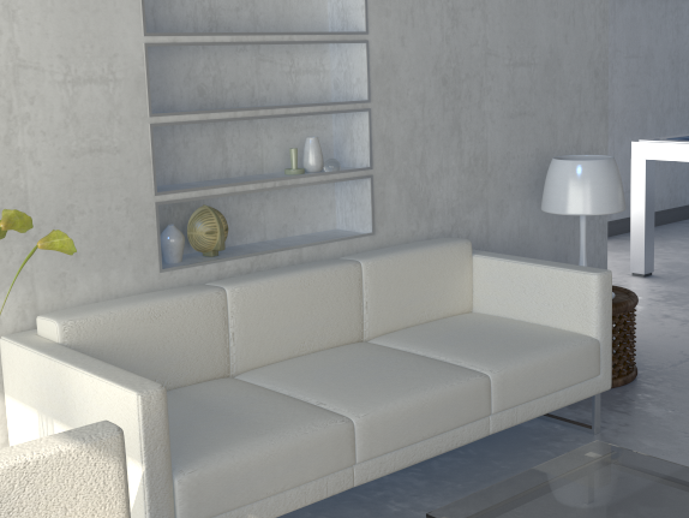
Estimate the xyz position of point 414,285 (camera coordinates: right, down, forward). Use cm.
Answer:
(26, 10, 392)

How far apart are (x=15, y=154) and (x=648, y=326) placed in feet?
10.8

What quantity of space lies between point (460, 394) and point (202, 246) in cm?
106

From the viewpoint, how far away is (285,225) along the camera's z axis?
4078mm

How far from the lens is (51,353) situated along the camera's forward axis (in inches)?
115

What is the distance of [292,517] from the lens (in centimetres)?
323

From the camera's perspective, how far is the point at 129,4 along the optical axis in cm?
332

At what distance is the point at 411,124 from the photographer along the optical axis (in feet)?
13.6

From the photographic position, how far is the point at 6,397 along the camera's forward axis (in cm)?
317

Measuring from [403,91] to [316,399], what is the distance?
1.45 m

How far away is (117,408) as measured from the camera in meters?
2.64

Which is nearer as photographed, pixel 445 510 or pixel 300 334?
pixel 445 510

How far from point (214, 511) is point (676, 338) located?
298 cm

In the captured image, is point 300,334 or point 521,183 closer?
point 300,334

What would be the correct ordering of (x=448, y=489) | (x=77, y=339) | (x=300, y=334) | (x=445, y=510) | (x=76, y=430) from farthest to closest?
(x=300, y=334)
(x=448, y=489)
(x=77, y=339)
(x=445, y=510)
(x=76, y=430)

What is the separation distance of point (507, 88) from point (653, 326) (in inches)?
61.1

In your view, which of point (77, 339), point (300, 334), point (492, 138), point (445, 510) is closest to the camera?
point (445, 510)

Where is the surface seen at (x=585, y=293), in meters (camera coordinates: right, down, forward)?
(0.85, 0.12, 3.72)

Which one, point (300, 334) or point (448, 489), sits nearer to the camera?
point (448, 489)

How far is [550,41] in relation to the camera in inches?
182

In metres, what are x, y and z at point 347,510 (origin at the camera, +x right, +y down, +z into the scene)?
(0.01, 0.76, 3.26)

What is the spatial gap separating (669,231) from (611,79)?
1.25 metres

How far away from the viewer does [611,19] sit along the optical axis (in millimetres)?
7529
